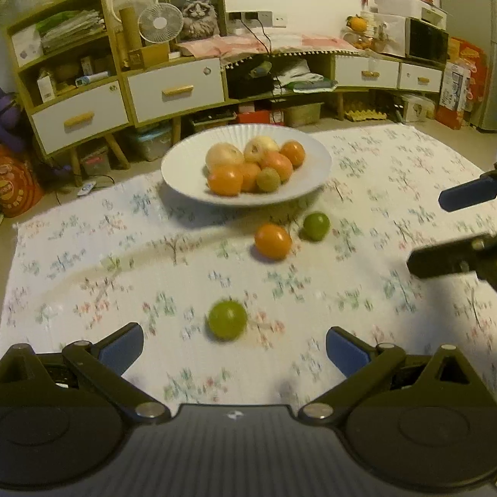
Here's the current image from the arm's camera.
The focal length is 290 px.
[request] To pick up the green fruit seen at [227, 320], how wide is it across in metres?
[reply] approximately 0.03 meters
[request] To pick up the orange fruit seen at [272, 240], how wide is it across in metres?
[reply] approximately 0.03 meters
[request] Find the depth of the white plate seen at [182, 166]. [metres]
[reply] approximately 0.35 meters
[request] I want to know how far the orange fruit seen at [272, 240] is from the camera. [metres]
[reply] approximately 0.26 meters
